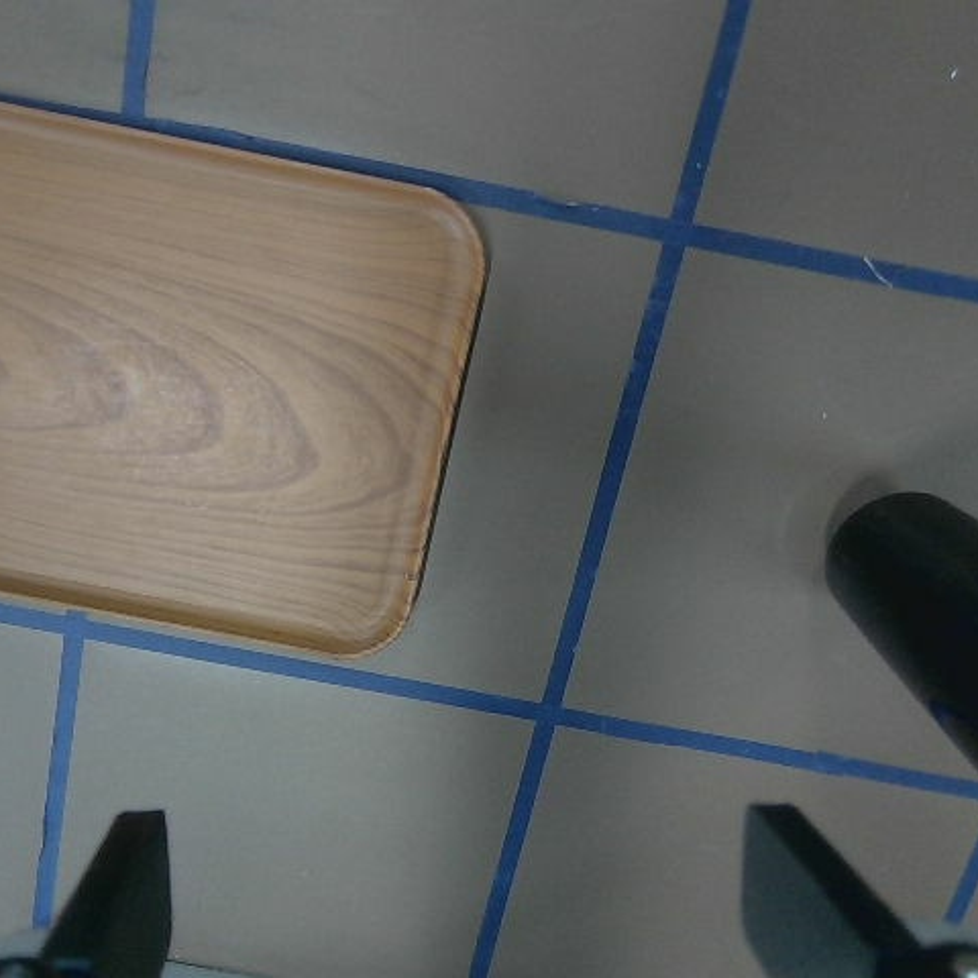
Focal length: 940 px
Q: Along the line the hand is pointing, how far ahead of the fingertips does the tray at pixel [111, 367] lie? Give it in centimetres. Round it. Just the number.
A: 29
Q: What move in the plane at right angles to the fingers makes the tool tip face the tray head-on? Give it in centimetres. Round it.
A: left: 14, up: 8
